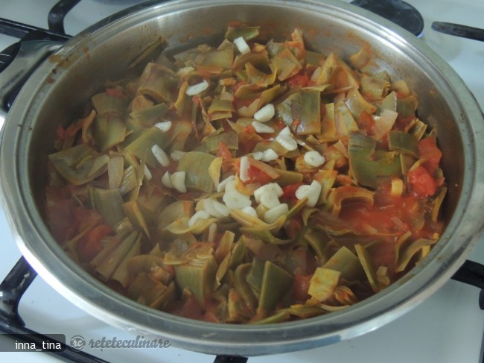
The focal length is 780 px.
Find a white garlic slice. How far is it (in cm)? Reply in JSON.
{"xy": [266, 189], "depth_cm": 49.4}
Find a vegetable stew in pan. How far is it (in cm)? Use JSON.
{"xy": [248, 180], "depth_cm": 50.3}
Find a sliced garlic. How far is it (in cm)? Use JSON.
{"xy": [234, 197], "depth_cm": 49.5}
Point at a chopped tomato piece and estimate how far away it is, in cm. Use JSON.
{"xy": [92, 242], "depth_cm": 47.5}
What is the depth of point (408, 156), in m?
0.52
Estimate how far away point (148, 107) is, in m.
0.55
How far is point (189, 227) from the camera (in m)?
0.48
